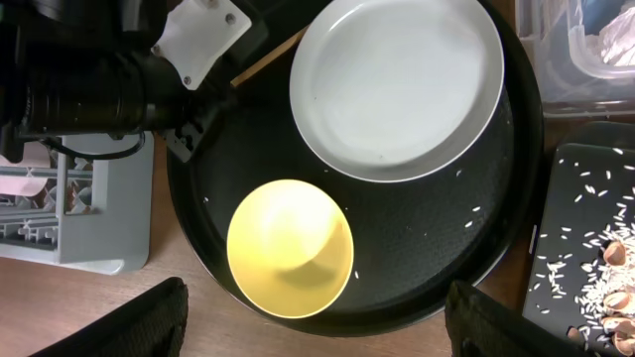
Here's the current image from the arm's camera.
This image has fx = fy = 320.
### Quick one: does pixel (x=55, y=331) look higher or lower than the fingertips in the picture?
lower

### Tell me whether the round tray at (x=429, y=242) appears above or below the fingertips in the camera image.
above

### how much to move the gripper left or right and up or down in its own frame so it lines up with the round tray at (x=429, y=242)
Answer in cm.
10 to the right, 10 down

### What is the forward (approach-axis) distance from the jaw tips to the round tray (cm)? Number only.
17

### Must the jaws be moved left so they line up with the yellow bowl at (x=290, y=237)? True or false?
true

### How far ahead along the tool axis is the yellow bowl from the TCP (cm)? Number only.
19

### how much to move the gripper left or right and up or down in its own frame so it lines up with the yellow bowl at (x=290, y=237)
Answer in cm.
3 to the left, 12 down

